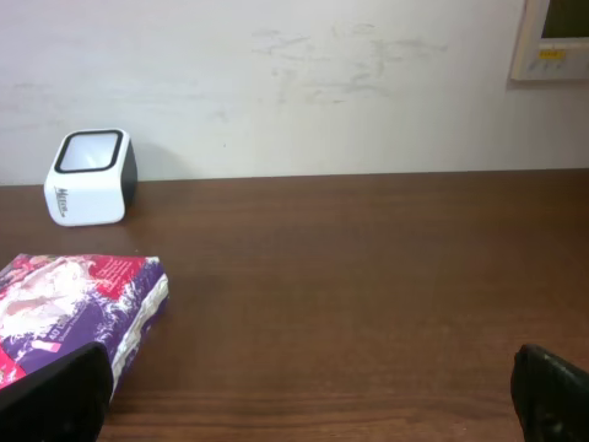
quick q: point 158,303 under 20 cm from the cam?
Nope.
Point 211,364 is how far from the camera in cm? A rough figure will do.
About 31 cm.
Could you tell me how far apart point 158,303 and point 394,55 really are in cm? A rough figure will do.
About 44 cm.
Estimate how far point 228,141 lies from point 265,209 in the physical scene. Give it in cm. A rough figure will do.
About 14 cm.
How far off is point 178,321 from whoever took this picture in cm? A rough figure will do.
About 35 cm.
Which is the closer of the two, point 542,300 or point 228,141?
Point 542,300.
What's the straight distance from point 211,364 over to point 542,300 in cm? A rough figure will do.
About 30 cm.
For this image, determine the depth of point 265,209. Give it in cm. A rough figure will do.
About 54 cm.
